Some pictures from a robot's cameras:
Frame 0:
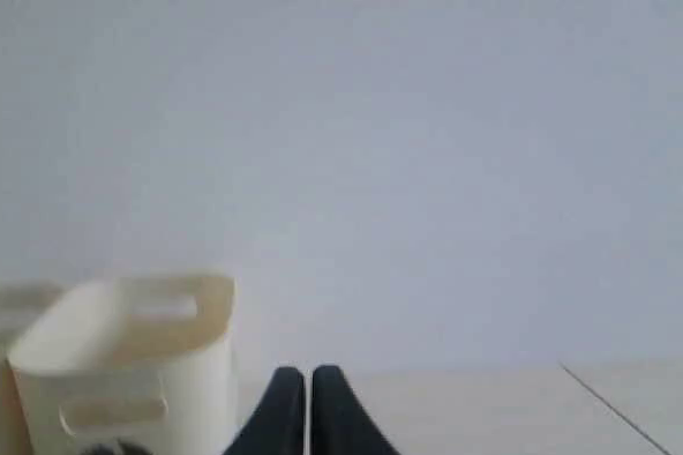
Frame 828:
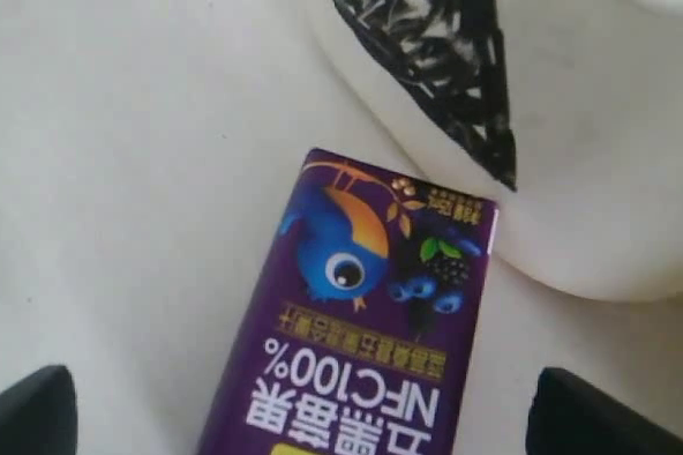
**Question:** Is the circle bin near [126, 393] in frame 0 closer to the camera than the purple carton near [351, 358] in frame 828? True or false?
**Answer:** false

